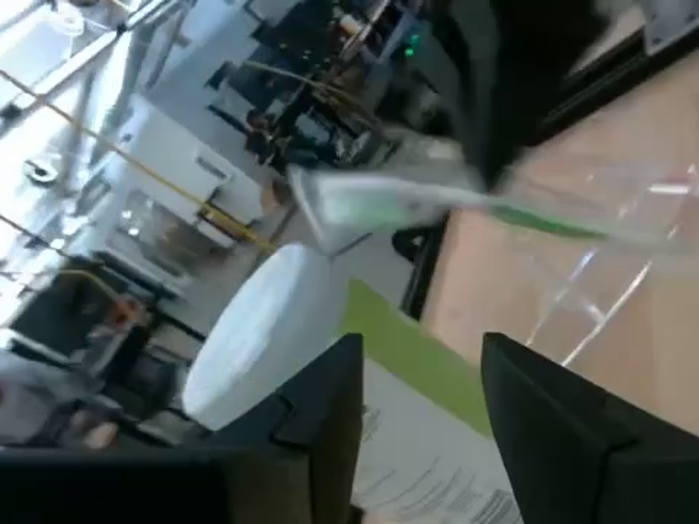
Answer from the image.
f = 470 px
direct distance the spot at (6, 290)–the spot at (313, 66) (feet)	10.7
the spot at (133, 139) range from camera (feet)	15.6
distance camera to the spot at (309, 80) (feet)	15.3
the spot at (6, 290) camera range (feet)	11.8
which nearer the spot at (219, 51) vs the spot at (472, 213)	spot at (472, 213)
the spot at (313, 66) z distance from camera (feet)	15.5
